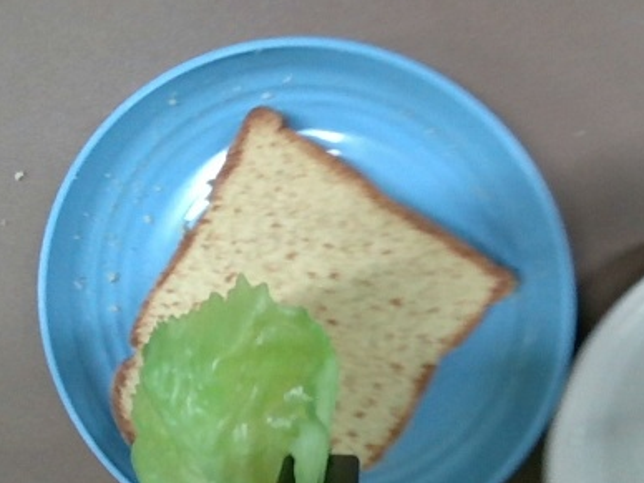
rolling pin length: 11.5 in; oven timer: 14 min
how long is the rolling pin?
the rolling pin is 11.5 in long.
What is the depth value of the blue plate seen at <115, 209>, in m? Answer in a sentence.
The camera is 0.257 m from the blue plate seen at <115, 209>.
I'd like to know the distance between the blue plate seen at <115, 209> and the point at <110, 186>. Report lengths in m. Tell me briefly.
Somewhere around 0.010 m.
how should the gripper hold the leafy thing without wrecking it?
pinch it lightly by its firm stem end so the thin leafy part doesn't get crushed.
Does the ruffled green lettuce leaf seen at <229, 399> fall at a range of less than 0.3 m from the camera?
yes
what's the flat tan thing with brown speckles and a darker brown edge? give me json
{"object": "slice of bread"}
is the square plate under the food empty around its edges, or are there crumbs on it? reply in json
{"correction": "the plate is round, not square", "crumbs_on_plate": true}
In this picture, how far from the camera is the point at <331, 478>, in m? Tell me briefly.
Maybe 0.144 m.
